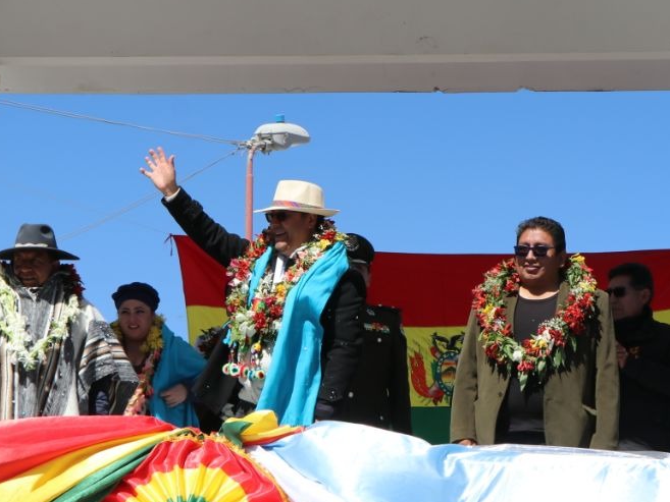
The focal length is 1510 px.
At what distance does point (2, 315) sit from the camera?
599 centimetres

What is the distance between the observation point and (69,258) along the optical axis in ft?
20.5

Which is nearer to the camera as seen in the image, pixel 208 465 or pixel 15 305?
pixel 208 465

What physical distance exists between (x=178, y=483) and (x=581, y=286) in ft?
7.13

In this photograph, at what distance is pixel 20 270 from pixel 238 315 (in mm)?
887

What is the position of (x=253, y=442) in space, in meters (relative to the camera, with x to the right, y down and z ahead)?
(-0.25, 0.58, 4.60)

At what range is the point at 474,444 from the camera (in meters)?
5.92

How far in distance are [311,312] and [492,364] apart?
754 millimetres

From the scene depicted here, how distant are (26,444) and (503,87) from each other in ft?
18.2

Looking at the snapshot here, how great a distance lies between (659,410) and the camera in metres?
6.45

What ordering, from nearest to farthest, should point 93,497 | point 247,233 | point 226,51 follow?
point 93,497 → point 226,51 → point 247,233

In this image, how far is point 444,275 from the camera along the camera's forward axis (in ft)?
33.5

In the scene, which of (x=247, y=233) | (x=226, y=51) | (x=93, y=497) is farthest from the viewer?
(x=247, y=233)

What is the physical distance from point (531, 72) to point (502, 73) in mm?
183

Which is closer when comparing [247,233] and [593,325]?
[593,325]

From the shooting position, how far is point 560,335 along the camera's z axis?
5.86m

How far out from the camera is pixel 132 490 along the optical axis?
447 cm

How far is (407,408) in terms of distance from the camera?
706 centimetres

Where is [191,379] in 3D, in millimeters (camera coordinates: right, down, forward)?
(-627, 561, 6639)

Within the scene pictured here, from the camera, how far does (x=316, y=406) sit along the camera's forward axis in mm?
5794

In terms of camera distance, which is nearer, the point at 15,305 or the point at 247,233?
the point at 15,305

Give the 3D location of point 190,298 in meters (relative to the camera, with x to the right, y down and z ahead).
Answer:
(-0.96, 0.32, 10.10)

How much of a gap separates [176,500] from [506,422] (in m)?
1.90
